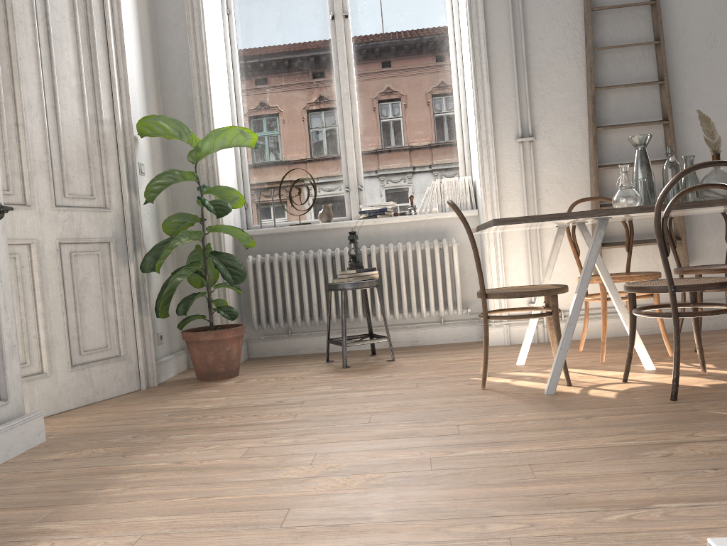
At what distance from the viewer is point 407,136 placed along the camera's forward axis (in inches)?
188

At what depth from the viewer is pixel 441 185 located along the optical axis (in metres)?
4.53

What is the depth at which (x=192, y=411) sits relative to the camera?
9.92ft

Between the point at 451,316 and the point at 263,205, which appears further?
the point at 263,205

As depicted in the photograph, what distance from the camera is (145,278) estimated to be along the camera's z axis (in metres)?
3.80

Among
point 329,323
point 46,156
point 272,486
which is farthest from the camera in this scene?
point 329,323

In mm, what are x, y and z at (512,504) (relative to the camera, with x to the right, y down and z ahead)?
(383, 582, 1623)

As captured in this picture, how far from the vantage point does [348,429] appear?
8.14 ft

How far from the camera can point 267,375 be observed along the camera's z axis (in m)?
3.86

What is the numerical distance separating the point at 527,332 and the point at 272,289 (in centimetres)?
188

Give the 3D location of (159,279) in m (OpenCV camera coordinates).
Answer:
(-1.33, 0.01, 4.12)

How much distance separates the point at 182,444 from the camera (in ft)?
8.07

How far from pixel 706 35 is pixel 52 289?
14.0 ft

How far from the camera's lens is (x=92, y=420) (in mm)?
3025

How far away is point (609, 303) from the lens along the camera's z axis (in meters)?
4.21

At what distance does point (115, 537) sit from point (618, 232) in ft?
11.8

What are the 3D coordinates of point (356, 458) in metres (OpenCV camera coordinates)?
(-0.02, 0.60, 2.11)

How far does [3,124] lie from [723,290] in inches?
150

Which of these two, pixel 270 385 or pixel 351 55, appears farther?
pixel 351 55

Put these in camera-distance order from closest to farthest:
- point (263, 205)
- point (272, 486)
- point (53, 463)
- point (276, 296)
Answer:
point (272, 486) → point (53, 463) → point (276, 296) → point (263, 205)

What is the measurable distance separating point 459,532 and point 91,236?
2782mm

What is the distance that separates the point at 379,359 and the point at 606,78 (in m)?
2.38
